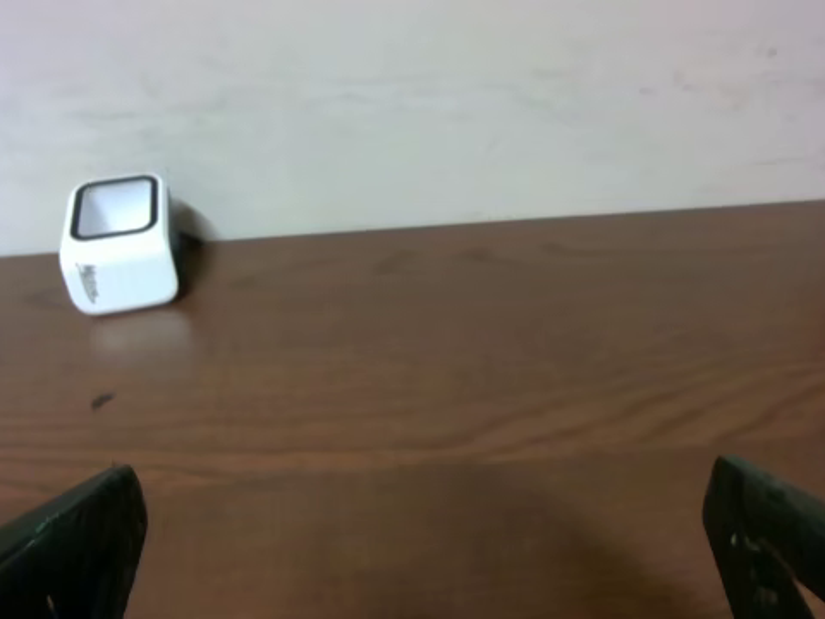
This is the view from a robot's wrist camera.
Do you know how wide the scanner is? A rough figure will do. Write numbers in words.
Three inches.
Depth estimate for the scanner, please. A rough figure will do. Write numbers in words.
Eighteen inches.
